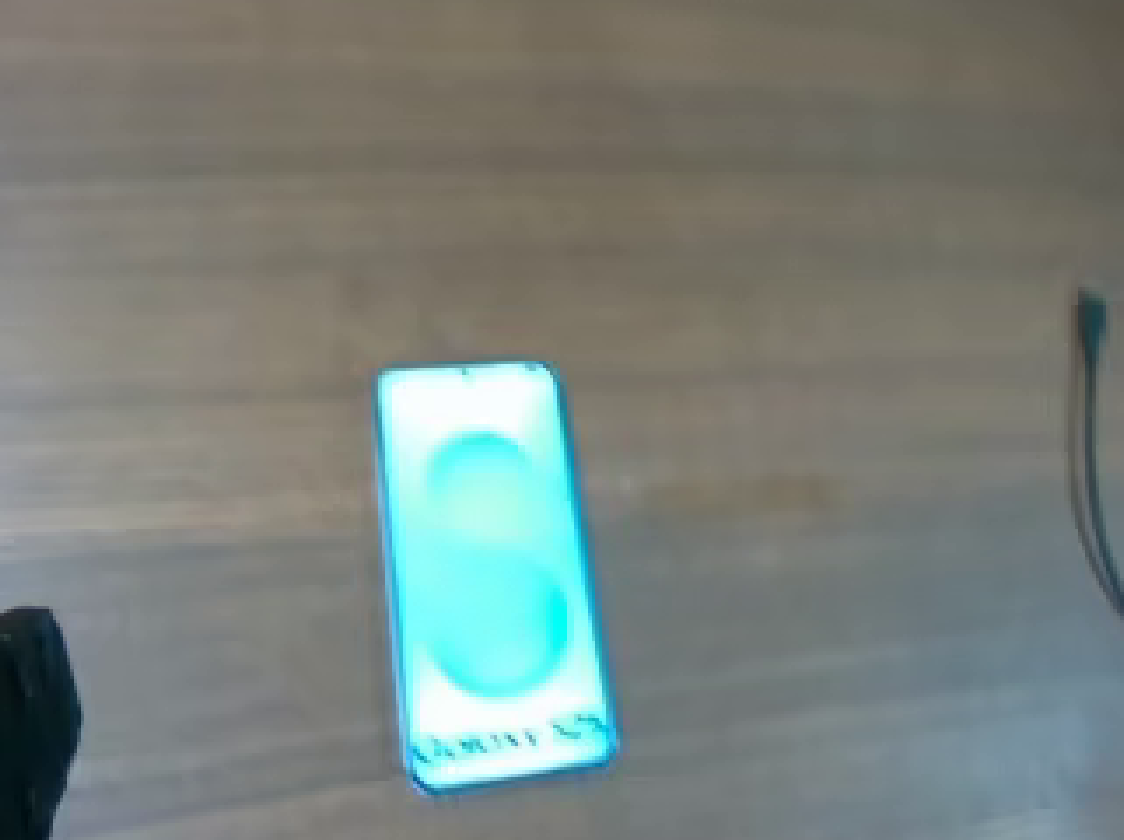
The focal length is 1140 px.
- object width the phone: 7.2 centimeters.
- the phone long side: 14.5 centimeters.
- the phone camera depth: 39.7 centimeters.
